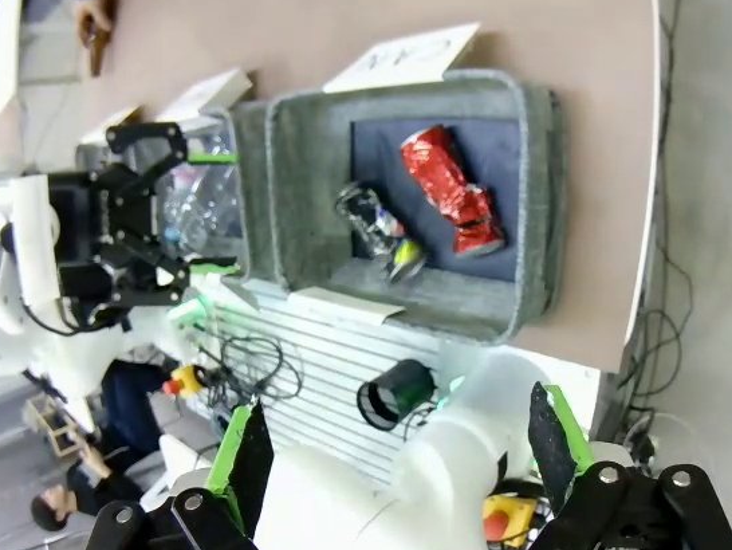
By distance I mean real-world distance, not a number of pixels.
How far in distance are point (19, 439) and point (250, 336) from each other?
14.719ft

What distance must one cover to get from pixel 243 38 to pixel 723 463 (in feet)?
5.036

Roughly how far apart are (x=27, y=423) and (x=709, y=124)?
5.665m

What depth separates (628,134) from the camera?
374mm

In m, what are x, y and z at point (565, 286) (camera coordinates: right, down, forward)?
(0.192, 0.010, 0.447)

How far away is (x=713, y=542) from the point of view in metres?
0.064

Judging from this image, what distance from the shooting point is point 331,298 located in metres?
0.513

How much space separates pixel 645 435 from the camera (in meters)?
1.114

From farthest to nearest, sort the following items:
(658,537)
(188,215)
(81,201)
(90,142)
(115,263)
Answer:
(90,142), (188,215), (115,263), (81,201), (658,537)

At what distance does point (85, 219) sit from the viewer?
306 millimetres

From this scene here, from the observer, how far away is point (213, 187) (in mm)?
702

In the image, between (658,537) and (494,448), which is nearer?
(658,537)

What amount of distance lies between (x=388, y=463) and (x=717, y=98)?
112.3 centimetres

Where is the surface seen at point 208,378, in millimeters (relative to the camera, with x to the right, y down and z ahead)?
(-384, 250, 1133)

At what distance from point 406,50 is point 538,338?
31.2 centimetres

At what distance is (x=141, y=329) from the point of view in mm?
1003

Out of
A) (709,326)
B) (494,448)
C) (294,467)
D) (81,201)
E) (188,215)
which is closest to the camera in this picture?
(81,201)

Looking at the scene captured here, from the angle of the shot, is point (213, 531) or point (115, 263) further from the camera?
point (115, 263)

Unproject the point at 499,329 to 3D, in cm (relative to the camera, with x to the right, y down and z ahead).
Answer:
(11.7, 4.7, 41.8)

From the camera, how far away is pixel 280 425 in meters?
1.030

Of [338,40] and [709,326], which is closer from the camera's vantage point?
[338,40]

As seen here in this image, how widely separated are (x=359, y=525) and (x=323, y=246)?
32.3 centimetres

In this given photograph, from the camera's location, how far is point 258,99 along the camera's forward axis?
64.3 cm
